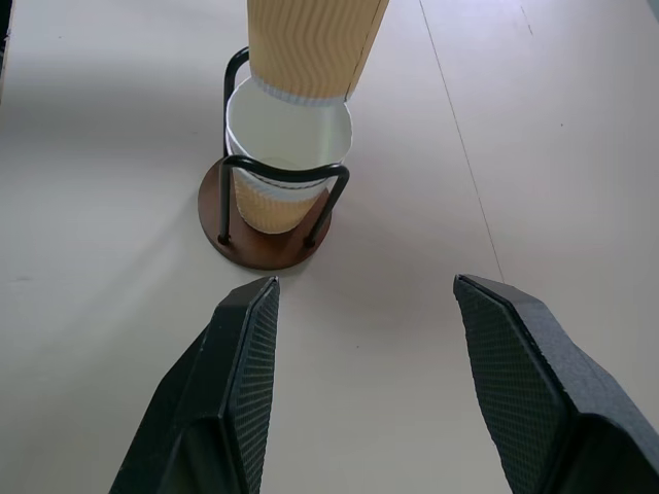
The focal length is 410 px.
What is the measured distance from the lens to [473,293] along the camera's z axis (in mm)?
94

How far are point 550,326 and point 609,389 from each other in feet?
0.044

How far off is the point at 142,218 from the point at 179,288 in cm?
6.0

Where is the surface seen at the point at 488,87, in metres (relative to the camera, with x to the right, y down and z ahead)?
(0.181, -0.176, 0.446)

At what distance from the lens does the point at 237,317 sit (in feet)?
0.248

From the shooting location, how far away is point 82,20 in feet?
1.123

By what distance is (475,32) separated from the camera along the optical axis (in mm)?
475

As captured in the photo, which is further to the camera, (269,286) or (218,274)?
(218,274)

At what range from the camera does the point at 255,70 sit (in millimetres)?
188

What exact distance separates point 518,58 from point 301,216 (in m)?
0.374

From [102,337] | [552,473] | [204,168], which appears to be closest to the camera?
[552,473]

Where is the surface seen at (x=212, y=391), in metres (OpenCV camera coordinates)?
(-0.017, 0.022, 0.062)

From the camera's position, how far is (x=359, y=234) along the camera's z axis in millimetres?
336

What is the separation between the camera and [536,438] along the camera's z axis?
0.065 m

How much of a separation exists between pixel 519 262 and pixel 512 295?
0.323m

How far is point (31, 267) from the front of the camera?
268 millimetres

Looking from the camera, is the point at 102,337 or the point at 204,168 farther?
the point at 204,168

